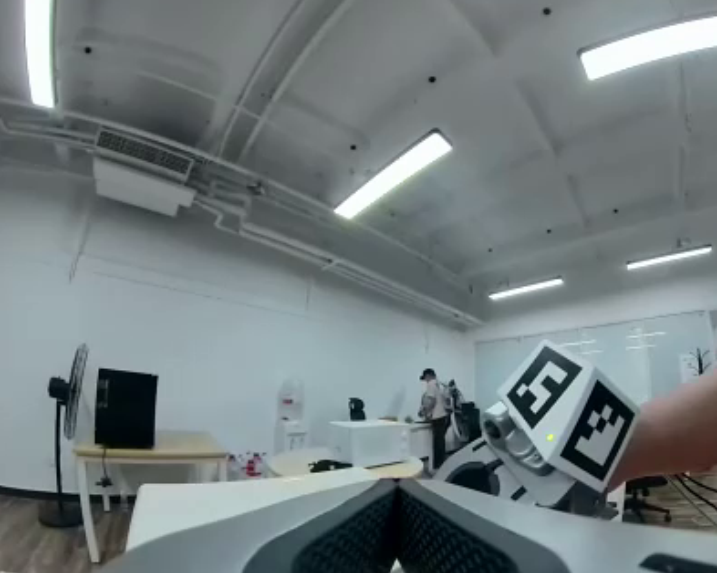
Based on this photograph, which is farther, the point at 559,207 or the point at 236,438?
the point at 559,207

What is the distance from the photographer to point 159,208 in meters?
2.538

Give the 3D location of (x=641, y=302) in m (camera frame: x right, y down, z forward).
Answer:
(4.540, 0.015, 3.173)

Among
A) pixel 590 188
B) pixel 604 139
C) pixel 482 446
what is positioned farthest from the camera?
pixel 590 188

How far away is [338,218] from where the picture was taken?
358.1 cm

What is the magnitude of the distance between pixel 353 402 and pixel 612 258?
5004 mm

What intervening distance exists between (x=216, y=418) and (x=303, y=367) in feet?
3.813

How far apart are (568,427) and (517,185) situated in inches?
147.30

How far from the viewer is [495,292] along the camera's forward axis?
4.365 meters

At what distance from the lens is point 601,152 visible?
233.2 centimetres

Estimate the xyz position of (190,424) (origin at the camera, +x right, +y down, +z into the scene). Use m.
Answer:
(-1.726, 1.295, 2.352)

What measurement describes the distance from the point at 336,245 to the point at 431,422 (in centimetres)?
310.6

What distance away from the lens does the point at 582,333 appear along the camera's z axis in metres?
3.788

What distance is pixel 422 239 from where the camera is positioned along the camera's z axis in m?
4.484

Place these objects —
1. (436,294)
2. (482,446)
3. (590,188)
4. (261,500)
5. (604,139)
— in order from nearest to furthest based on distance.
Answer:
(482,446), (261,500), (604,139), (590,188), (436,294)

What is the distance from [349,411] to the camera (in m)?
3.399

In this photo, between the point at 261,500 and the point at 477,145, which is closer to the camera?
the point at 261,500

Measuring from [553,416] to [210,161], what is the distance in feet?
10.176

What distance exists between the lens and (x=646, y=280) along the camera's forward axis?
10.485 ft

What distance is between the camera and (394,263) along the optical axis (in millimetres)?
4425

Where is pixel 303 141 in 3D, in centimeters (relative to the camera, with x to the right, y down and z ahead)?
(-57.0, -149.3, 277.4)

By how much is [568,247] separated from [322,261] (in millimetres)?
3681
